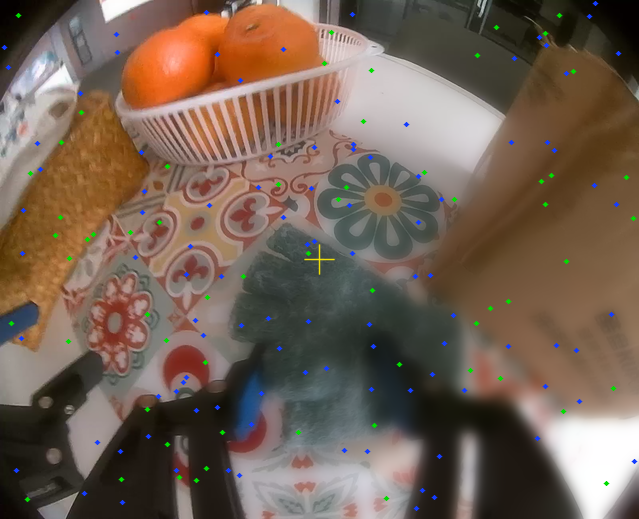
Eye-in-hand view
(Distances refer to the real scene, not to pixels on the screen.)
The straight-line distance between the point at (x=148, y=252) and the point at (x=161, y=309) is 4.8 cm.
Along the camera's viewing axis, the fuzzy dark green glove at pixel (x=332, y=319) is 11.5 cm out.
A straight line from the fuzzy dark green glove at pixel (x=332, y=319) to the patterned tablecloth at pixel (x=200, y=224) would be 11.8 cm long.
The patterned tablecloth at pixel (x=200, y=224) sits 16.0 cm from the camera.
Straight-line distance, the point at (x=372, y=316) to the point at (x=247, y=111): 14.9 cm.
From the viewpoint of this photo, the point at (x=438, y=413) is 6.3 cm away.
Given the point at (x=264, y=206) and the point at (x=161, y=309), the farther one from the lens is the point at (x=264, y=206).
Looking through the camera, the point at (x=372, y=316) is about 11.9 cm away.
